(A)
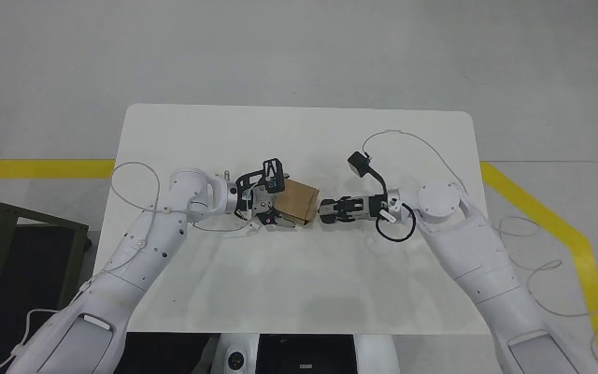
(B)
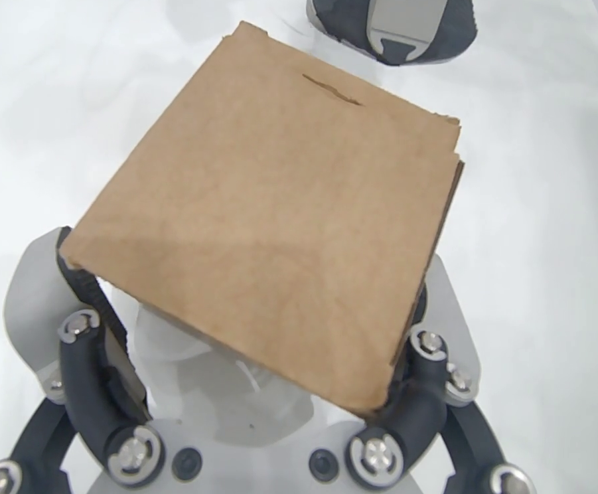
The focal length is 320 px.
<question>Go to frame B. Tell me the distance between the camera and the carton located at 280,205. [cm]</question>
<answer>8.3 centimeters</answer>
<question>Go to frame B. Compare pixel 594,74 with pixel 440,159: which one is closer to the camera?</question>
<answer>pixel 440,159</answer>
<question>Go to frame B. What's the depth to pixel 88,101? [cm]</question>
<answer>16.1 centimeters</answer>
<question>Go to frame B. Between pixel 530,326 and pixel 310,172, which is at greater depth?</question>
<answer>pixel 530,326</answer>
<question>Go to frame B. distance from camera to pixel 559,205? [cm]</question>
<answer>22.1 centimeters</answer>
